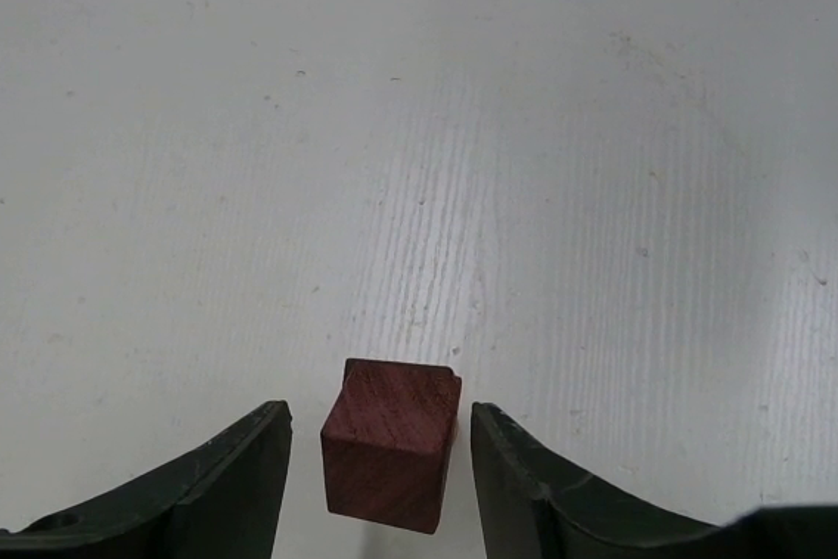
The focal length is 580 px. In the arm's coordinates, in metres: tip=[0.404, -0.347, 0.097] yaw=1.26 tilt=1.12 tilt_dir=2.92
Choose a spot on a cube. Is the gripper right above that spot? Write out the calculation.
Cube: pixel (391, 446)
Going straight down, the gripper lands at: (375, 416)
Offset right in the picture ≈ 0.007 m
Offset up in the picture ≈ -0.008 m
Picture right, in the arm's axes = (cos(yaw), sin(yaw)) = (cos(1.26), sin(1.26)) = (0.306, 0.952)
Picture up, in the arm's axes = (-sin(yaw), cos(yaw)) = (-0.952, 0.306)
Move = offset right · picture right + offset up · picture up = 0.007 · (0.306, 0.952) + (-0.008) · (-0.952, 0.306) = (0.010, 0.004) m
Goal = tip + move = (0.404, -0.347) + (0.010, 0.004) = (0.414, -0.343) m
Distance to move = √(0.010² + 0.004²) = 0.011 m
Lined up (within 0.02 m)? 0.011 < 0.02, so yes
